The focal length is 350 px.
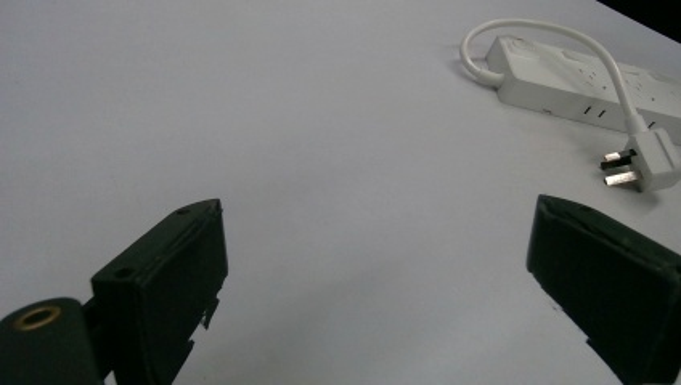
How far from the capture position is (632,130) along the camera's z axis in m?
0.236

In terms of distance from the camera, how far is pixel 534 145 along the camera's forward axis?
0.250 meters

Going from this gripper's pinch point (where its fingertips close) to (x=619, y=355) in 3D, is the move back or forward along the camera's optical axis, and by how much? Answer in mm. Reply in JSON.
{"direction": "back", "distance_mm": 45}

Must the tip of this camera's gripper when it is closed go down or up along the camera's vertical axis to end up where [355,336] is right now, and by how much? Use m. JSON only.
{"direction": "down", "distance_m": 0.050}

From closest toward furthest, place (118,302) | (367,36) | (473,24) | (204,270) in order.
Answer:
(118,302) → (204,270) → (367,36) → (473,24)

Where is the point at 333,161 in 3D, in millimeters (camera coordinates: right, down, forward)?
(-3, -18, 199)

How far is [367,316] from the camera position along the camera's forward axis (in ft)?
0.464

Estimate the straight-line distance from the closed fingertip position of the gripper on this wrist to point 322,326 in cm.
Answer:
5.4

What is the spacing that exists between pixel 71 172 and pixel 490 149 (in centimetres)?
24.2

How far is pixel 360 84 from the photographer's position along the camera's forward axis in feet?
0.858

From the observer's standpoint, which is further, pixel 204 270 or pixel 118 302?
pixel 204 270

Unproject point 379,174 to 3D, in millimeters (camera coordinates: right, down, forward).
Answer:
(23, -10, 200)

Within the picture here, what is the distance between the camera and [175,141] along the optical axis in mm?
187

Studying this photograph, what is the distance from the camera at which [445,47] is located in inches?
13.34

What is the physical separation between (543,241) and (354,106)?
176mm

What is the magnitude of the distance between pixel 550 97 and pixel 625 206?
0.101 metres

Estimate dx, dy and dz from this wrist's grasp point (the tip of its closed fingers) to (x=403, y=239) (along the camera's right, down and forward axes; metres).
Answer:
(0.021, 0.017, 0.059)

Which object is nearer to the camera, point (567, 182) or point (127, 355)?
point (127, 355)

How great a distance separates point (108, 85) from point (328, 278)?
0.586 ft

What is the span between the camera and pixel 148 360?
0.062m

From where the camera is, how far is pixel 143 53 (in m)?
0.237

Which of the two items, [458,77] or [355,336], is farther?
[458,77]

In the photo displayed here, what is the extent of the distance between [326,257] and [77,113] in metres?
0.158

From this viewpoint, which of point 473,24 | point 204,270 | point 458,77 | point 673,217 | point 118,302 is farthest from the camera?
point 473,24

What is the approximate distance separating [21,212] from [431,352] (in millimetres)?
178

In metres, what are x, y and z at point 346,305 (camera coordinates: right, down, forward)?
(0.003, 0.047, 0.143)

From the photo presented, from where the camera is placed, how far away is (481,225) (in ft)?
0.615
